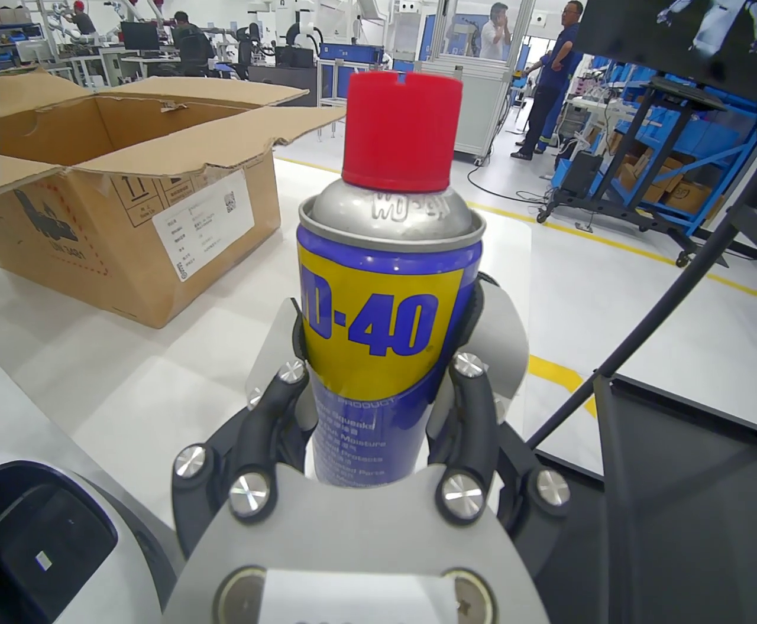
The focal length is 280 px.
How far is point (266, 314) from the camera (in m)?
0.308
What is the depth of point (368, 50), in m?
2.968
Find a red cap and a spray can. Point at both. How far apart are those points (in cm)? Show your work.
Red cap: pixel (400, 130), depth: about 7.2 cm
Spray can: pixel (387, 243), depth: about 7.5 cm
Gap in the image plane: about 2.9 cm
Depth gap = 7.5 - 7.2 = 0.3 cm
Distance = sqrt(gap in the image plane^2 + depth gap^2) = sqrt(2.9^2 + 0.3^2) = 2.9 cm
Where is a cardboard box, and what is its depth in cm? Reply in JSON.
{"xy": [135, 194], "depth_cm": 22.0}
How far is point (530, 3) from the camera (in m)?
2.389
